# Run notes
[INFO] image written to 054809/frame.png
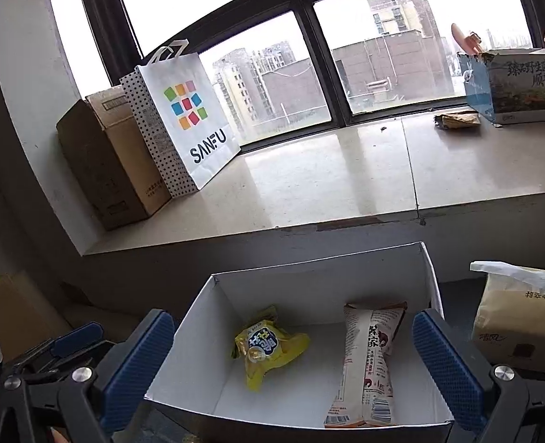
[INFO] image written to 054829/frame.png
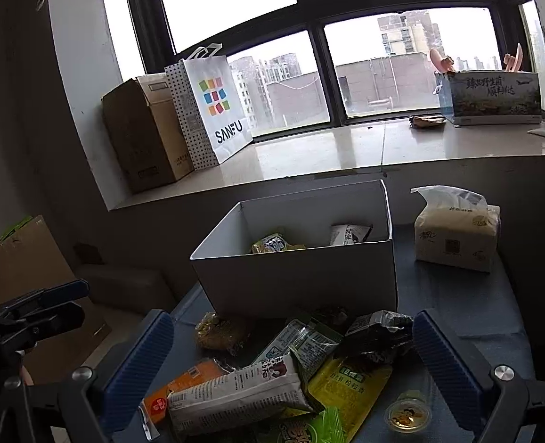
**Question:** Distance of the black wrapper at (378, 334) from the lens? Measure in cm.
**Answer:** Approximately 26.9 centimetres

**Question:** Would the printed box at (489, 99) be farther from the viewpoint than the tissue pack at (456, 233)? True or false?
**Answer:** True

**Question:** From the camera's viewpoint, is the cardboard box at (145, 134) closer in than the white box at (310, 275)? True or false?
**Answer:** False

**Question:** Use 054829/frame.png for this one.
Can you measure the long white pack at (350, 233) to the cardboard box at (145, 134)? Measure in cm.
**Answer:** Approximately 77.3 centimetres

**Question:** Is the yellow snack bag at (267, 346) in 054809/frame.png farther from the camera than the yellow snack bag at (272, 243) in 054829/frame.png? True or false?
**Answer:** False

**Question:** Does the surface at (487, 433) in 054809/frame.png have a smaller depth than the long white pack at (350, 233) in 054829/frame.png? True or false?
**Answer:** True

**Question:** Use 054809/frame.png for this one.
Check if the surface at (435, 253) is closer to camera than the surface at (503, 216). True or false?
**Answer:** False

